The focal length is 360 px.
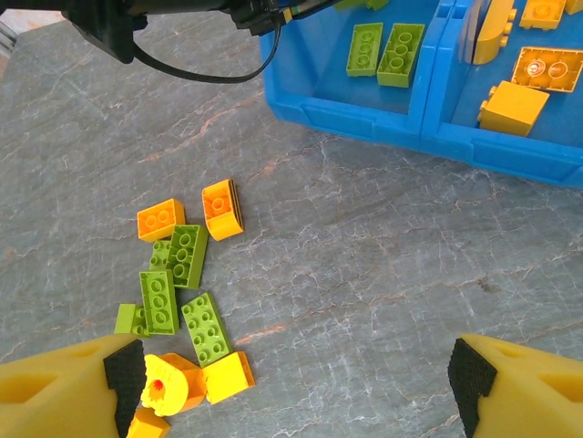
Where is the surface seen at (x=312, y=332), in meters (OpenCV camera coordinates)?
(0.016, 0.104, 0.317)

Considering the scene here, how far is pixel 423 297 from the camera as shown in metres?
0.299

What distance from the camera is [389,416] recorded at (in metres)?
0.277

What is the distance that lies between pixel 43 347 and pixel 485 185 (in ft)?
1.636

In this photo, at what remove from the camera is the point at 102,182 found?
465 mm

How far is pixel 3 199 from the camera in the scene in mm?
518

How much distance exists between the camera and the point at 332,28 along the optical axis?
1.295 ft

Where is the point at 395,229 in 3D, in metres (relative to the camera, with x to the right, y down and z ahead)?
(0.092, 0.012, 0.325)

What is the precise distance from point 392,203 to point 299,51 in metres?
0.176

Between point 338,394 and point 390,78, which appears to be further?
point 390,78

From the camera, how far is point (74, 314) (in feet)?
1.332

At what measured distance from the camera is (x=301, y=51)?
0.357 m

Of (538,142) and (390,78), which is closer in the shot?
(538,142)

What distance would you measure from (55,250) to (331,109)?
1.276 ft

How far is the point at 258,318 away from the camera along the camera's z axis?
1.106ft

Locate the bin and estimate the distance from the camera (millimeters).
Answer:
(410, 128), 292 millimeters

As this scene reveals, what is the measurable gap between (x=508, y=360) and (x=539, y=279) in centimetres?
25.1

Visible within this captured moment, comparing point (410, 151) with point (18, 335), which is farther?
point (18, 335)
